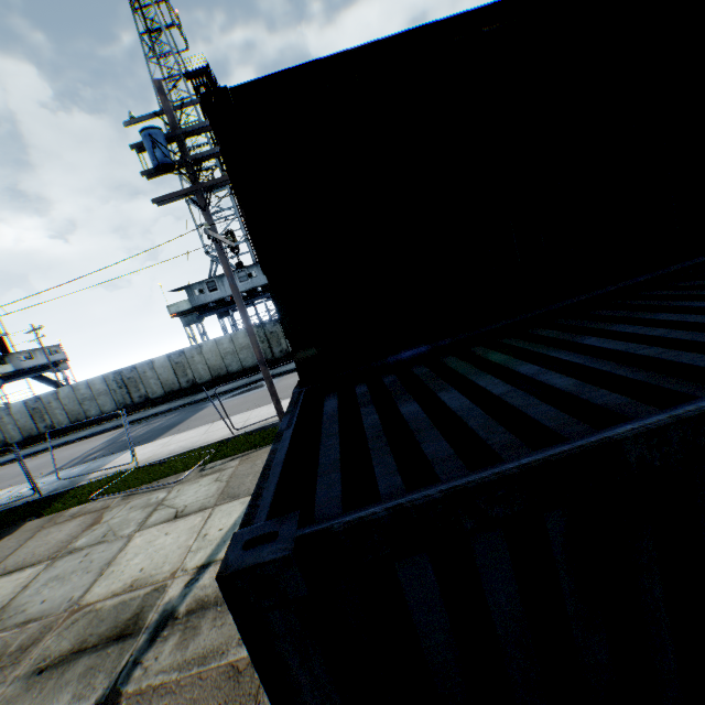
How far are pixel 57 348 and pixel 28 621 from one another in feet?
151

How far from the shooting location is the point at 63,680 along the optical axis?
481cm

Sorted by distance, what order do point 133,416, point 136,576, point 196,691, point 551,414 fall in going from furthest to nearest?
point 133,416 > point 136,576 > point 196,691 > point 551,414

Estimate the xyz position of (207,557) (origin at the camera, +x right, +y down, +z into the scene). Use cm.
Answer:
(-265, 376, 645)

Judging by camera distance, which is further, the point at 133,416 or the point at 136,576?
the point at 133,416

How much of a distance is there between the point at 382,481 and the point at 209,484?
30.6ft

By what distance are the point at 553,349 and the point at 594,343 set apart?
266mm

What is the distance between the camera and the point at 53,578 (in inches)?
291

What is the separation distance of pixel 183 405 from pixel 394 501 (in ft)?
82.5

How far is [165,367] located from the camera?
2605 centimetres

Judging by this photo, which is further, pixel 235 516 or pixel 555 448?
pixel 235 516

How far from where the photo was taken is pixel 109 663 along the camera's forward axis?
191 inches

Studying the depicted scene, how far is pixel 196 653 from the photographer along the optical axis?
4559 millimetres

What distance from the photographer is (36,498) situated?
43.5 ft

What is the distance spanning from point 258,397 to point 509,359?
1779 cm

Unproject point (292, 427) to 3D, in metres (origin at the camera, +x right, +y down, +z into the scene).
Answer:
(-0.43, 0.54, 2.53)

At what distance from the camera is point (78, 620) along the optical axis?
19.3ft

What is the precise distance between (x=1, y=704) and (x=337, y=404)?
6.48 metres

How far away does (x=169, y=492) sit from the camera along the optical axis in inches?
389

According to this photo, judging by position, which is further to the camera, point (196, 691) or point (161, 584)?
point (161, 584)

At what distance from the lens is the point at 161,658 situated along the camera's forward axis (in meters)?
4.66

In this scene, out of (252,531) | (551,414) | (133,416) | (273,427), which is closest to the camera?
(252,531)

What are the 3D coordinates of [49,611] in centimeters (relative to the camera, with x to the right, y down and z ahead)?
(-548, 469, 637)
